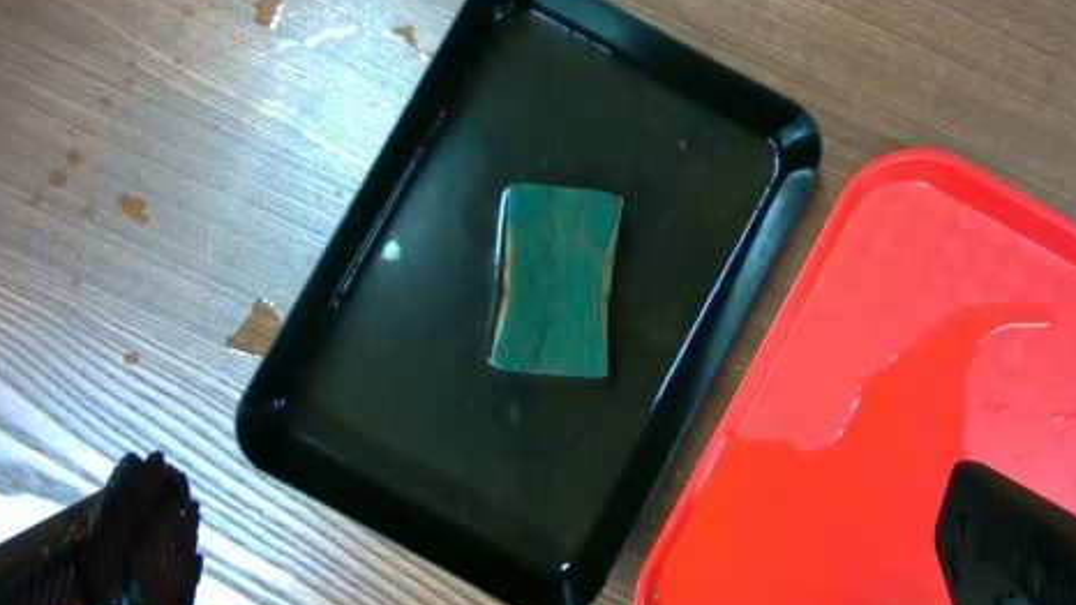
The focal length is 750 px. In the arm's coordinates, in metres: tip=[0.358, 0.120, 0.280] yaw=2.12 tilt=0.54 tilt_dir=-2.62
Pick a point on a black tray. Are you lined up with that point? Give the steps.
Black tray: at (497, 465)
Where the gripper would land: (555, 358)
Gap right in the image ≈ -0.029 m
Gap up in the image ≈ -0.056 m
Image right, in the arm's axes = (cos(yaw), sin(yaw)) = (cos(2.12), sin(2.12)) = (-0.522, 0.853)
Image up, in the arm's axes = (-sin(yaw), cos(yaw)) = (-0.853, -0.522)
Move = gap right × image right + gap up × image up = -0.029 × (-0.522, 0.853) + (-0.056) × (-0.853, -0.522) = (0.063, 0.004) m
Target = tip + move = (0.358, 0.120) + (0.063, 0.004) = (0.421, 0.124) m
Length of the move = √(0.063² + 0.004²) = 0.063 m
Lined up (within 0.02 m)? 0.063 ≥ 0.02, so no
